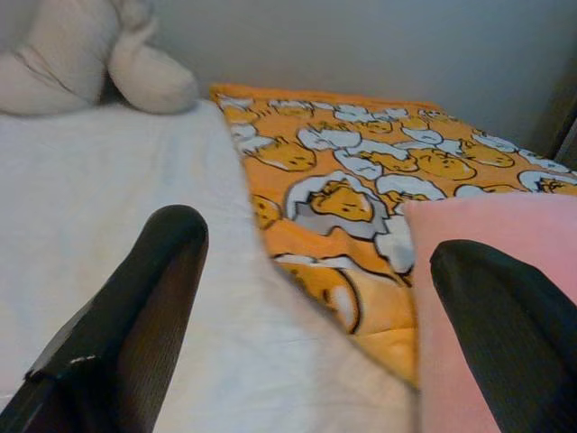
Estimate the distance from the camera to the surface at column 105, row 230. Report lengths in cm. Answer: 46.8
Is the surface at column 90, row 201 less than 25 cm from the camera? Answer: No.
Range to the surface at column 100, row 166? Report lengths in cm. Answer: 61.8
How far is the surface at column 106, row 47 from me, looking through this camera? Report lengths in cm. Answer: 82.9
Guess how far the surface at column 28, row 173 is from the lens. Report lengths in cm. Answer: 56.8
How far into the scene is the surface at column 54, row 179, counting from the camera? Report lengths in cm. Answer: 56.4
